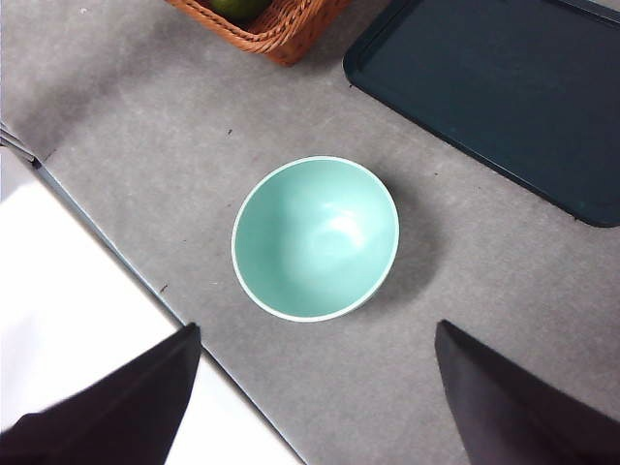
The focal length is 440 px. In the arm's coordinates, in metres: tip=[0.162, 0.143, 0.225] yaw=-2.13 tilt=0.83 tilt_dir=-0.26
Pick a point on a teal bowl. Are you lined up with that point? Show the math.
Teal bowl: at (316, 239)
Spot straight below the gripper: (404, 388)
Error right in the image ≈ -0.061 m
Error up in the image ≈ 0.112 m
Image right, in the arm's axes = (cos(yaw), sin(yaw)) = (cos(-2.13), sin(-2.13)) = (-0.531, -0.848)
Image up, in the arm's axes = (-sin(yaw), cos(yaw)) = (0.848, -0.531)
Move = error right × image right + error up × image up = -0.061 × (-0.531, -0.848) + 0.112 × (0.848, -0.531) = (0.127, -0.008) m
Target = tip + move = (0.162, 0.143) + (0.127, -0.008) = (0.289, 0.135) m
Length of the move = √(0.127² + (-0.008)²) = 0.127 m
Lined up (within 0.02 m)? 0.127 ≥ 0.02, so no
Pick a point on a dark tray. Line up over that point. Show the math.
Dark tray: at (503, 88)
Spot straight below the gripper: (404, 388)
Error right in the image ≈ 0.096 m
Error up in the image ≈ 0.229 m
Image right, in the arm's axes = (cos(yaw), sin(yaw)) = (cos(-2.13), sin(-2.13)) = (-0.531, -0.848)
Image up, in the arm's axes = (-sin(yaw), cos(yaw)) = (0.848, -0.531)
Move = error right × image right + error up × image up = 0.096 × (-0.531, -0.848) + 0.229 × (0.848, -0.531) = (0.143, -0.203) m
Target = tip + move = (0.162, 0.143) + (0.143, -0.203) = (0.305, -0.060) m
Length of the move = √(0.143² + (-0.203)²) = 0.248 m
Lined up before the move (within 0.02 m)? 0.248 ≥ 0.02, so no
